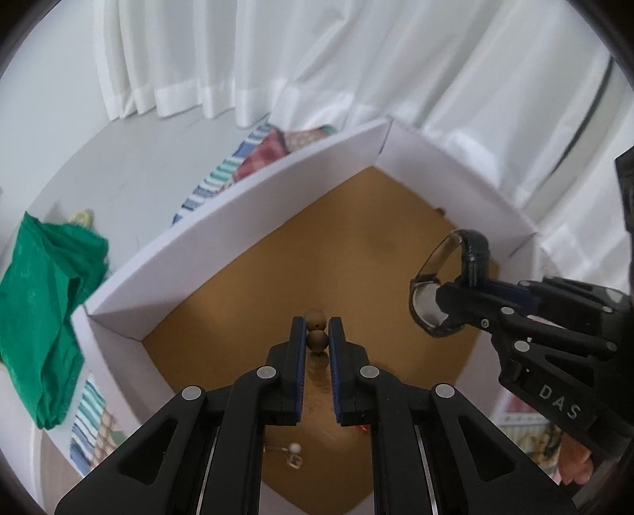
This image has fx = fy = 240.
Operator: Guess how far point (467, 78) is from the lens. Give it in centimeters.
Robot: 23.9 centimeters
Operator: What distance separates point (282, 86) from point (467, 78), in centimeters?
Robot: 33.4 centimeters
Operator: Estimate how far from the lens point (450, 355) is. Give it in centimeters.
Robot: 23.7 centimeters
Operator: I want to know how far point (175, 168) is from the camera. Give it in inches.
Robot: 13.9 inches
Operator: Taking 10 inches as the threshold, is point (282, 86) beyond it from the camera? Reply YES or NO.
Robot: YES
